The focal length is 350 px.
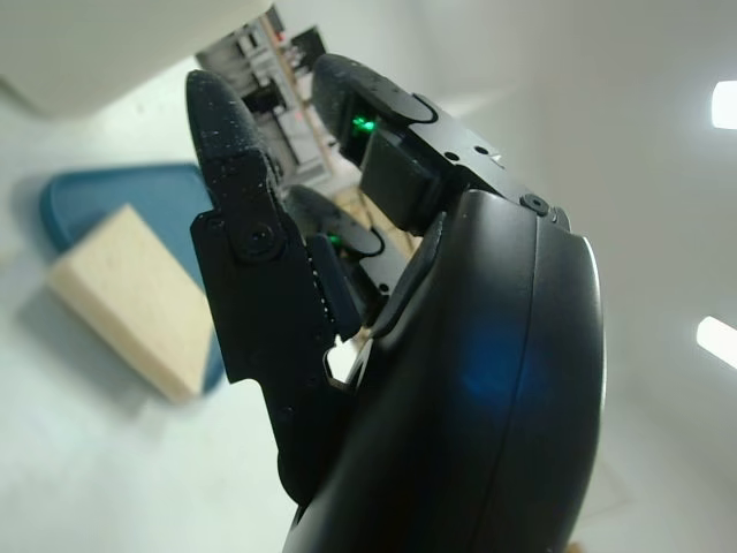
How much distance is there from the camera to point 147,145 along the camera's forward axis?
0.315 meters

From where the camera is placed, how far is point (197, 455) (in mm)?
235

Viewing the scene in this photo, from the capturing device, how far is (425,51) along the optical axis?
3.329 metres

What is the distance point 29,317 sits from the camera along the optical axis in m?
0.160

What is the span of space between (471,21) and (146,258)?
3.960 meters

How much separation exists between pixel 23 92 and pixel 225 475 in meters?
0.275

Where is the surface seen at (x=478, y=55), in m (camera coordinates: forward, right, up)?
(3.276, 1.161, 2.040)

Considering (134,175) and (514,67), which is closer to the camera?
(134,175)

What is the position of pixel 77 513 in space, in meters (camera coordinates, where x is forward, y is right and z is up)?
(0.152, -0.126, -0.110)

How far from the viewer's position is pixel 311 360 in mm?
73

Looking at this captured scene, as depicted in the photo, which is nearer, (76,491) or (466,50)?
(76,491)

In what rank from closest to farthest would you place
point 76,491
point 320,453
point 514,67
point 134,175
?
point 320,453, point 76,491, point 134,175, point 514,67

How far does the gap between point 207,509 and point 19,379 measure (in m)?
0.143

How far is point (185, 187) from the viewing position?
0.342 meters

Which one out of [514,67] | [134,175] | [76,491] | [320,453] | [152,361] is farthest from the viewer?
[514,67]

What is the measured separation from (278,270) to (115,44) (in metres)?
0.202

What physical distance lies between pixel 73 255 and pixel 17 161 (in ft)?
0.217

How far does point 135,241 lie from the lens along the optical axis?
0.221 metres

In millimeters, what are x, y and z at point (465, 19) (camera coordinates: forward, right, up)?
(3206, 1022, 2346)

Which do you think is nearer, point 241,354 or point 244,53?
point 241,354

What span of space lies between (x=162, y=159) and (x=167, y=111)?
0.307ft

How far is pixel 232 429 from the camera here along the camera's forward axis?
0.918 feet

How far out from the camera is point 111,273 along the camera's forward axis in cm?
19.0
